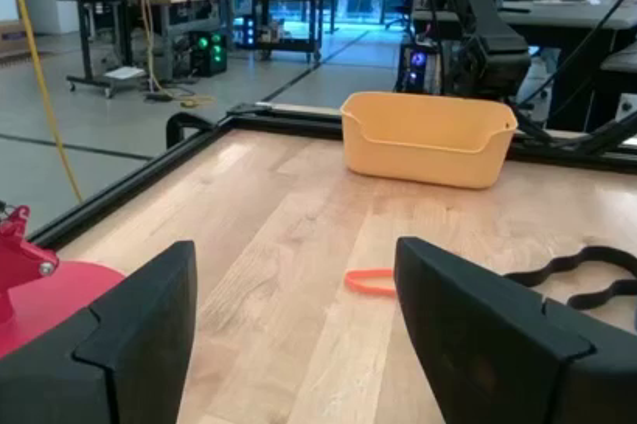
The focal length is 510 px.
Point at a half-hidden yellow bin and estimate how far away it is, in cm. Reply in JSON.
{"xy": [434, 129], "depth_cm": 69.4}
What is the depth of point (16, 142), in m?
3.343
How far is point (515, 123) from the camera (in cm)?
57.3
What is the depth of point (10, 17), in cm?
565.9
